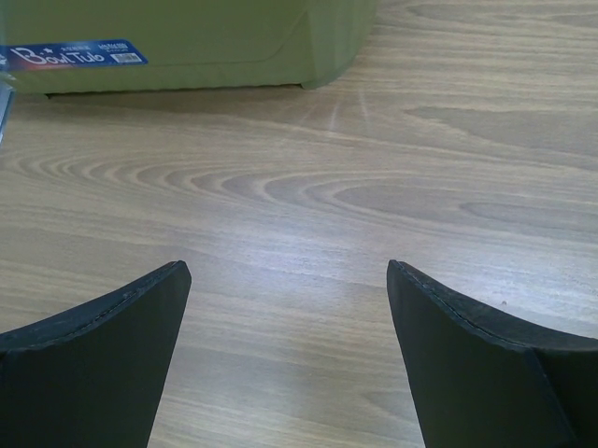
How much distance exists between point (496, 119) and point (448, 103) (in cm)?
3.9

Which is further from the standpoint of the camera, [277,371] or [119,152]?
[119,152]

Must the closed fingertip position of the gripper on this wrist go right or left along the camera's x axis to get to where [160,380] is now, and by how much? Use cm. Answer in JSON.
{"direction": "left", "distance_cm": 4.2}

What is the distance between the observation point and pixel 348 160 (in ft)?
0.958

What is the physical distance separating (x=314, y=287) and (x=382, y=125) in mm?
140

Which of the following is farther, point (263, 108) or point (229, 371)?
point (263, 108)

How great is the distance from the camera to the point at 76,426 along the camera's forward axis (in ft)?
0.255

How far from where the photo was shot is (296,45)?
0.235 meters

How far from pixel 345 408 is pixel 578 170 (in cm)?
24.6

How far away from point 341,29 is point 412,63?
9.3cm

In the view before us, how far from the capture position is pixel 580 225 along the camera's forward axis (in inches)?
10.36

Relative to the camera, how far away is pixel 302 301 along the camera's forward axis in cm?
27.7

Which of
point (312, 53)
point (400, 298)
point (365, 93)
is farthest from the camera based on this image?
point (365, 93)

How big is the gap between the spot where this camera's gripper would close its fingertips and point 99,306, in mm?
71

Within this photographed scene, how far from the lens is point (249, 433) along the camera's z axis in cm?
26.4

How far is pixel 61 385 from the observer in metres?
0.072

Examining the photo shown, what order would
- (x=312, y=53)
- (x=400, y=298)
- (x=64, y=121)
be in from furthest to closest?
(x=64, y=121) → (x=312, y=53) → (x=400, y=298)

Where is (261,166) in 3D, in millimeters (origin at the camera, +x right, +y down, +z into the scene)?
(-33, -51, 300)

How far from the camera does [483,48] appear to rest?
0.970 ft

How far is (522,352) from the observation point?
61 mm

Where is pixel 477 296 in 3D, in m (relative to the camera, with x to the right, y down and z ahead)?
(0.127, 0.049, 0.263)

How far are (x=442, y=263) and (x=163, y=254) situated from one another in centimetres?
21.8

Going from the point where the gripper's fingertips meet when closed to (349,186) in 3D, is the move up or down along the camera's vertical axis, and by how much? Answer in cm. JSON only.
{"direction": "up", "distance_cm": 5.0}

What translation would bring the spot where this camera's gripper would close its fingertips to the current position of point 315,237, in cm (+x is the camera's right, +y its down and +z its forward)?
(1.6, -1.0, 13.5)

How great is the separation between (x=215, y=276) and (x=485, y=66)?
27.5cm

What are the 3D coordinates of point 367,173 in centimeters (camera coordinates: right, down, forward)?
(5.2, -4.4, 28.8)
